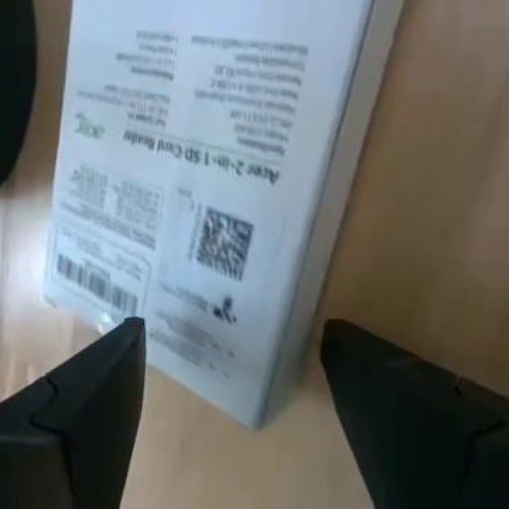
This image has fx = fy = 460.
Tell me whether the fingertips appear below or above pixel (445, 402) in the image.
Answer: The fingertips appear above pixel (445, 402) in the image.
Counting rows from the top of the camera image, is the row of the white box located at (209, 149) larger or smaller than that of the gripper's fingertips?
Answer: The row number is smaller for the white box located at (209, 149).
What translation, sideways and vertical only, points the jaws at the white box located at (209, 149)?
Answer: The horizontal and vertical correction to target the white box located at (209, 149) is 0.7 cm left and 4.4 cm up.
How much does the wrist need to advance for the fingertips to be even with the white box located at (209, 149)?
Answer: The axial distance from the jaws to the white box located at (209, 149) is 0.7 cm.
